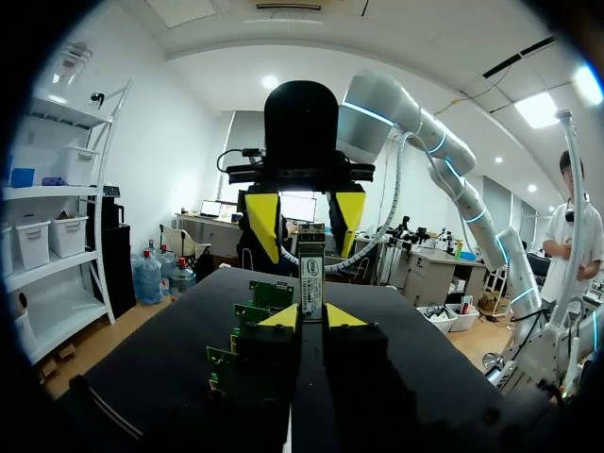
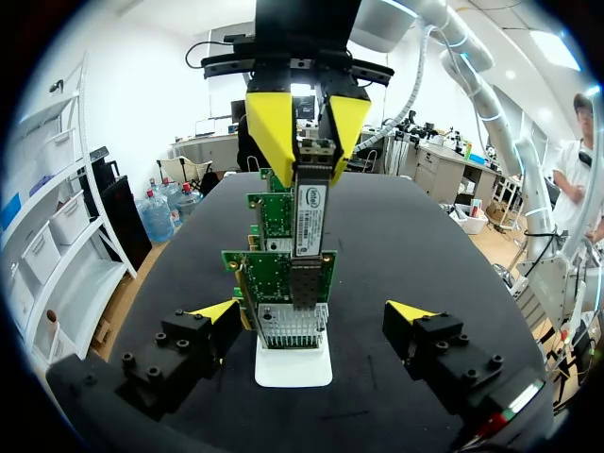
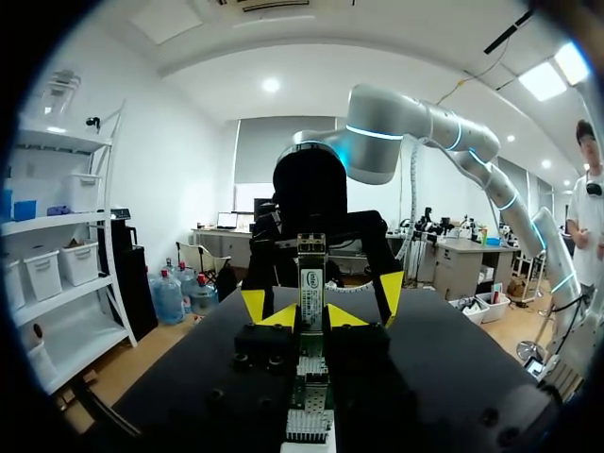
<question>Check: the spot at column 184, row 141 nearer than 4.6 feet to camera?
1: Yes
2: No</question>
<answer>2</answer>
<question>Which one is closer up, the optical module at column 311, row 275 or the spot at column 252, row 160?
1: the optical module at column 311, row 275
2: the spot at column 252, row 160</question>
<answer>1</answer>
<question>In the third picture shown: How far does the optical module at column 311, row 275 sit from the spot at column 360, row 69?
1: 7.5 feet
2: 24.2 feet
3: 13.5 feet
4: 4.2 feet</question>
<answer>1</answer>
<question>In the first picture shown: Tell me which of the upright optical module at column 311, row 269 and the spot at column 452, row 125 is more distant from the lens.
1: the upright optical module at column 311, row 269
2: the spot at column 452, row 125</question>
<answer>2</answer>
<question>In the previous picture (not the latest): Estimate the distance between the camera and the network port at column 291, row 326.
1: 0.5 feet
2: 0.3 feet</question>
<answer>1</answer>
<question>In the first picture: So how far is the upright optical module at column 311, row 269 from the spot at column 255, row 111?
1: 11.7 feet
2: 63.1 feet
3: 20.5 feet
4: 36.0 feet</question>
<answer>1</answer>
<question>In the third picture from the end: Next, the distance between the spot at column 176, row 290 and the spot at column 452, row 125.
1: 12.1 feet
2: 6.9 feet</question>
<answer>1</answer>
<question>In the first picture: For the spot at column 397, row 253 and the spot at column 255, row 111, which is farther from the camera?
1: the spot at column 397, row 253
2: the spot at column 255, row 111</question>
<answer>2</answer>
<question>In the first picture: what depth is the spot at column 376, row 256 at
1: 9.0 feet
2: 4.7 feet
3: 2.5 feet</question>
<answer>1</answer>
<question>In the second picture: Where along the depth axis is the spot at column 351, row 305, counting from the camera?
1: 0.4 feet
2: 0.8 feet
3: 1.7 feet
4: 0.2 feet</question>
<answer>2</answer>
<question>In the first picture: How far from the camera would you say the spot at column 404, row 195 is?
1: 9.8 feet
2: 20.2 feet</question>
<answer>1</answer>
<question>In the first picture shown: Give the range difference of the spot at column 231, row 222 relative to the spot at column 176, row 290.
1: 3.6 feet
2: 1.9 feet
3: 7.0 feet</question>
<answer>1</answer>
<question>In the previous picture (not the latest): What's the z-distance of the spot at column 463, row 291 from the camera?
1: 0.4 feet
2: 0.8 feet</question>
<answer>2</answer>
